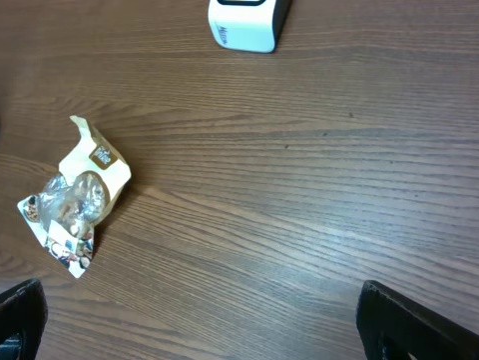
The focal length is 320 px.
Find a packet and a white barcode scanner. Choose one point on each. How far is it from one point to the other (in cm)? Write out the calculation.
Packet: at (64, 211), depth ≈ 46.0 cm
White barcode scanner: at (245, 20), depth ≈ 39.6 cm
Difference in the image plane ≈ 34.7 cm
Depth difference = 46.0 - 39.6 = 6.4 cm
Straight-line distance = √(difference in the image plane² + depth difference²) = √(34.7² + 6.4²) = 35.3 cm
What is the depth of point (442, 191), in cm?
31.9
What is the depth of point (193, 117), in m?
0.46
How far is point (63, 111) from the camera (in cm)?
57.4
